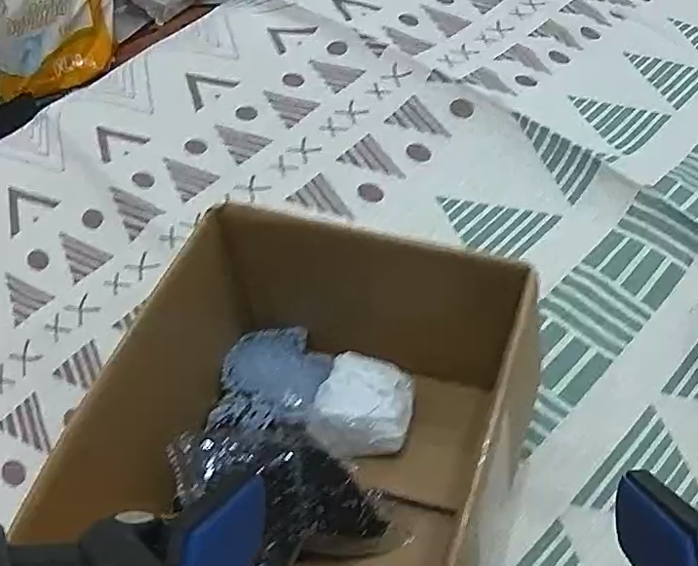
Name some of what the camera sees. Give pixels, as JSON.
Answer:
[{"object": "cardboard box", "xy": [500, 362]}]

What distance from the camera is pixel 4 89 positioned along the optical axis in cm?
121.3

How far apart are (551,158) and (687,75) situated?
0.575ft

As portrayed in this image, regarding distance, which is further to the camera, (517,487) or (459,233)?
(459,233)

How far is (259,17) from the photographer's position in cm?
57.7

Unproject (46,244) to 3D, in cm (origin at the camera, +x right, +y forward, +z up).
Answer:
(-19.9, 44.6, 2.6)

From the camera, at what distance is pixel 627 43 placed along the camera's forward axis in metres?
0.543

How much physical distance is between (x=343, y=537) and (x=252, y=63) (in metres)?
0.378

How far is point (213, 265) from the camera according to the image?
33.3cm

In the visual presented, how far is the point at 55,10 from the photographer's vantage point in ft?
3.768

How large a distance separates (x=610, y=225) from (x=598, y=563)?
0.693 ft

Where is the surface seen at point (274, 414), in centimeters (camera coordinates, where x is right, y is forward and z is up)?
(-3.5, 33.3, -6.1)

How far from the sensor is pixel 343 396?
31.9cm

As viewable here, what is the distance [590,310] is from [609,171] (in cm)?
10.1

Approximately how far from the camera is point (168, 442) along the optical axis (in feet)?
1.041

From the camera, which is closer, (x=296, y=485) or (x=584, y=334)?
(x=296, y=485)

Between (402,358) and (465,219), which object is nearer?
(402,358)

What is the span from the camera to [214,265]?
33.6 centimetres
